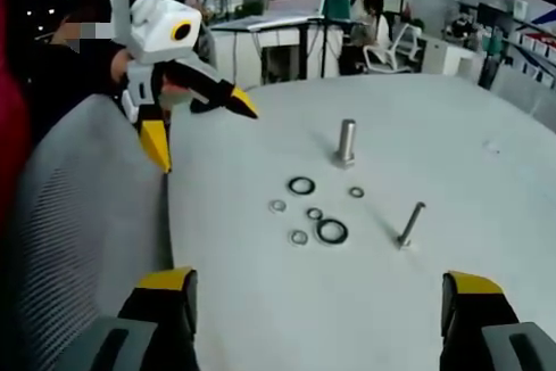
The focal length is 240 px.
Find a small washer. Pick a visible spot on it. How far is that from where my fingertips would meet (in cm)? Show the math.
Where the fingertips would meet: pixel (316, 280), depth ≈ 12.5 cm
Small washer: pixel (339, 239), depth ≈ 24.0 cm
Ahead = object depth − fingertip depth = 24.0 − 12.5 = 11.5 cm
Right of the fingertips ≈ 2.7 cm
Down from the fingertips ≈ 1.0 cm
Total distance = √(ahead² + right² + down²) = √(11.5² + 2.7² + 1.0²) = 11.9 cm
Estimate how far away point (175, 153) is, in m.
0.354
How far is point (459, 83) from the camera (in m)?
0.819
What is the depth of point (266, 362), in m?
0.140
